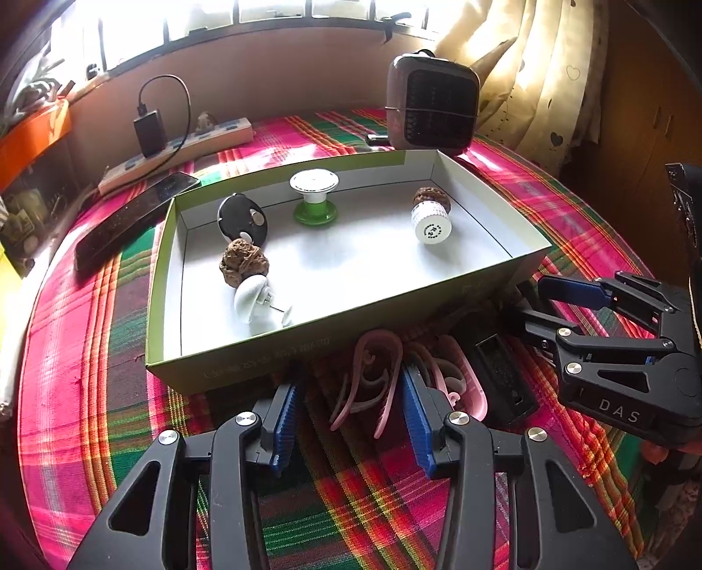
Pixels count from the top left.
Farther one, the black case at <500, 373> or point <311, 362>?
Point <311, 362>.

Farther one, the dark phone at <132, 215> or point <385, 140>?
Point <385, 140>.

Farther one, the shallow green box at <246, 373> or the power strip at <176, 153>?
The power strip.

